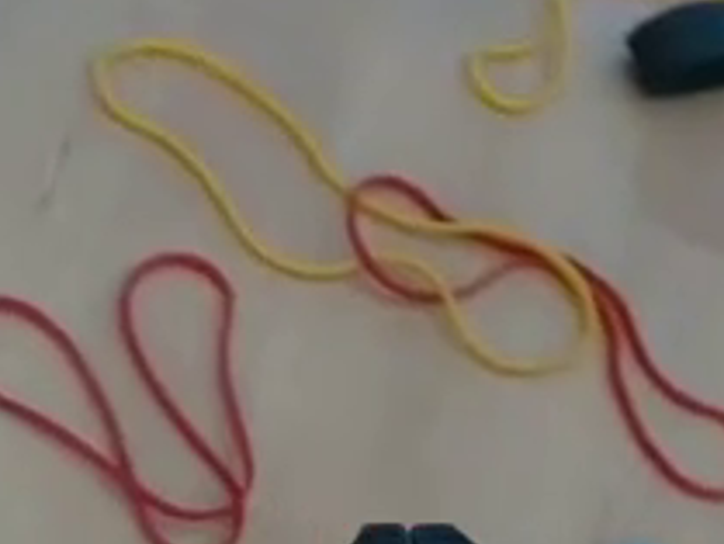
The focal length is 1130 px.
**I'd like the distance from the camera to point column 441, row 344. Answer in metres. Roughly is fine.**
I'd estimate 0.30 metres.

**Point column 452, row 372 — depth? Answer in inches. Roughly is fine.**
Depth: 12 inches.

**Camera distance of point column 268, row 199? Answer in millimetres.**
Looks like 306 millimetres.

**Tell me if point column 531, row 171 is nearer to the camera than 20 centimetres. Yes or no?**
No.

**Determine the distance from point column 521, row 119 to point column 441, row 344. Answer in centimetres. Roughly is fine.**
That's roughly 9 centimetres.

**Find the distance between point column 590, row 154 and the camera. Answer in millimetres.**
360 millimetres.

